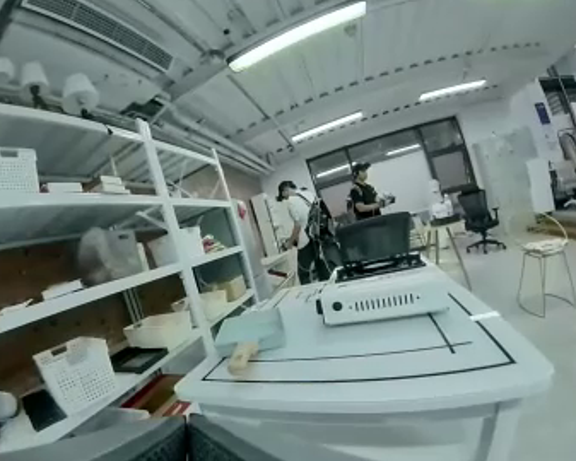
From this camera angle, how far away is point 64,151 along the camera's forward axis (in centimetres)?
109.5

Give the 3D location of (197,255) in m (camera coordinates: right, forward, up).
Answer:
(-0.610, 1.708, -0.160)

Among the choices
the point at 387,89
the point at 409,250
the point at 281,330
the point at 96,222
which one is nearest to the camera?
the point at 281,330

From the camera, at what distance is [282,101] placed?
12.889 ft

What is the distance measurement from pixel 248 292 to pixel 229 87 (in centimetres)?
244.5

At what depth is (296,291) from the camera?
3.447ft

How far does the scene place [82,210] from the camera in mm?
990

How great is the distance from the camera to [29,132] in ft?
2.647

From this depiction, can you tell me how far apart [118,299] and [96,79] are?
1.702 meters

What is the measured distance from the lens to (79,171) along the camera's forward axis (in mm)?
1384

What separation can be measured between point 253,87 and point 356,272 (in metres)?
3.259

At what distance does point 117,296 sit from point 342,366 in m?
1.713

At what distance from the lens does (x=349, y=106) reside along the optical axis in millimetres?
4674

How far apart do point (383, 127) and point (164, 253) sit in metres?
5.111

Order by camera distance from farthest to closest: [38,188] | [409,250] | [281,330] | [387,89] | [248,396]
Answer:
[387,89]
[409,250]
[38,188]
[281,330]
[248,396]

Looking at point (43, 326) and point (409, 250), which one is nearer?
point (43, 326)

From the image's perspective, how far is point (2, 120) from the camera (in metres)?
0.639

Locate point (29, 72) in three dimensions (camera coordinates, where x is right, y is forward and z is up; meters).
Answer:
(-1.128, 0.804, 0.883)

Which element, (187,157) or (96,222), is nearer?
(96,222)

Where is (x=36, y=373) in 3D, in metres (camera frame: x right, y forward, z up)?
(-1.300, 0.800, -0.734)

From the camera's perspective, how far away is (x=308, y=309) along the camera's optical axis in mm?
769

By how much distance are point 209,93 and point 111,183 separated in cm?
238.8

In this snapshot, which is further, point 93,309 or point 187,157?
point 187,157
